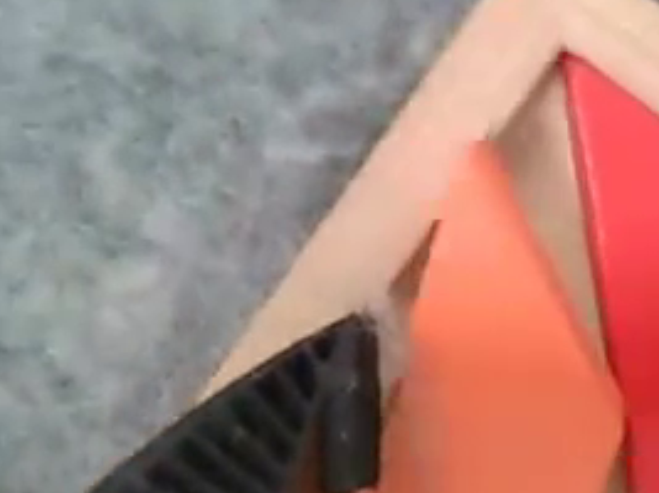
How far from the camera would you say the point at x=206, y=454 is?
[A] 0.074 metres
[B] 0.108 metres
B
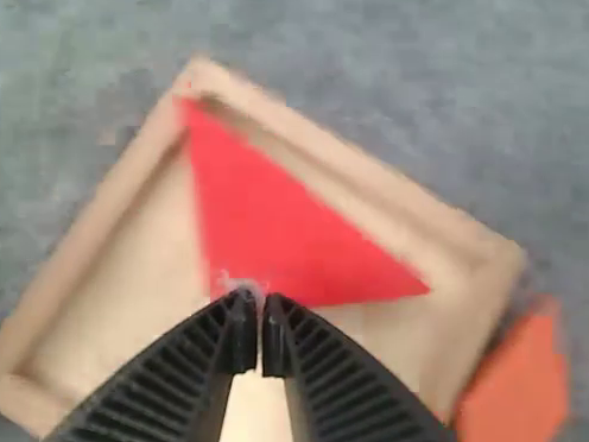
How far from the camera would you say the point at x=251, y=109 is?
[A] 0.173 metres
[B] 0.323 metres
A
